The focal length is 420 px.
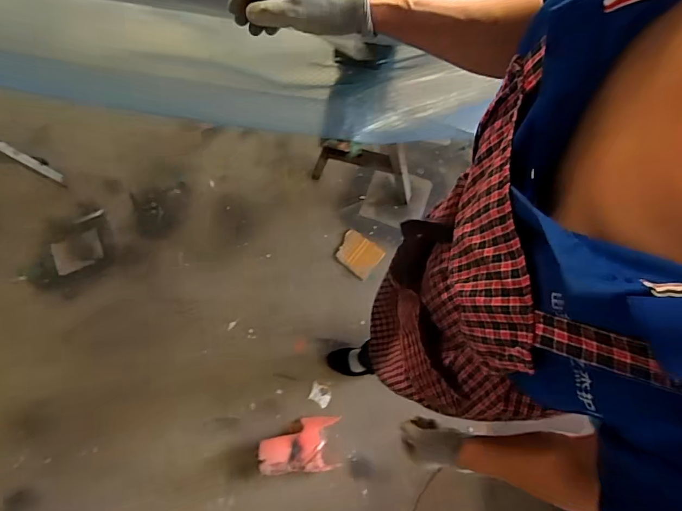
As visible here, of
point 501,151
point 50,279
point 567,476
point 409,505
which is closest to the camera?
point 501,151

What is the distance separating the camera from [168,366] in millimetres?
1373

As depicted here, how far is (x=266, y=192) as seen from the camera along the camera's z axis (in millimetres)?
1578

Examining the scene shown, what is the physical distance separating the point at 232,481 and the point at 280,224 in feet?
2.81

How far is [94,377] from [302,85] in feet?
3.78

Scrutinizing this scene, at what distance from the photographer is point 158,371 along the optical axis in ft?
4.50

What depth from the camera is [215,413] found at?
4.384 ft

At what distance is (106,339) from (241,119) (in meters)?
1.01

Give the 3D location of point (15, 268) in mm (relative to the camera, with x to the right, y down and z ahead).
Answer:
(-1163, 48, 1504)

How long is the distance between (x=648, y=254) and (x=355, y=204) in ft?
4.64

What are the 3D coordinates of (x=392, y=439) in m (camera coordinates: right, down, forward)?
(0.164, 0.581, 1.331)

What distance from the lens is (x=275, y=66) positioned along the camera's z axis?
95.9 centimetres

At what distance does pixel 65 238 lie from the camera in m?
1.52

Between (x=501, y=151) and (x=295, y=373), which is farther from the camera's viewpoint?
(x=295, y=373)

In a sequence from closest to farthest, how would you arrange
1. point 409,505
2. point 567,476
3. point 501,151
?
point 501,151 → point 567,476 → point 409,505

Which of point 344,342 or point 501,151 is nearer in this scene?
point 501,151

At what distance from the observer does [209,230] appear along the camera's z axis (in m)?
1.50

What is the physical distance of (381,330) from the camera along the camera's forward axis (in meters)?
0.87

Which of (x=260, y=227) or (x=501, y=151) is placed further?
(x=260, y=227)

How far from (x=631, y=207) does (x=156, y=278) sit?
1.48 metres

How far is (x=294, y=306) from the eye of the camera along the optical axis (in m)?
1.48

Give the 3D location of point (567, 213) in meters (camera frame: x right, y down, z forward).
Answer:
(0.134, -0.025, 0.249)

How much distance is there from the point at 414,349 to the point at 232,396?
0.91 meters
